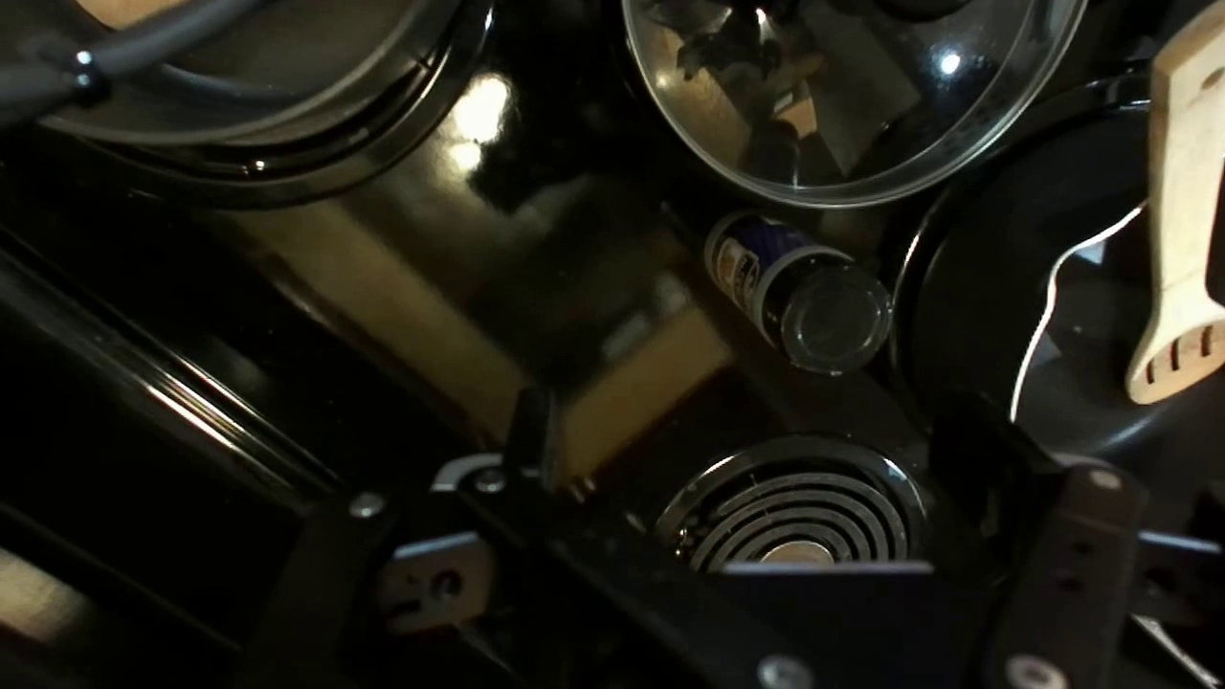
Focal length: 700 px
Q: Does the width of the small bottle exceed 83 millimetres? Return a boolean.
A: False
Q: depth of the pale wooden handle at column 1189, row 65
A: About 194 millimetres.
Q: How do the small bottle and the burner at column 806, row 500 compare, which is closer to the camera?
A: The small bottle.
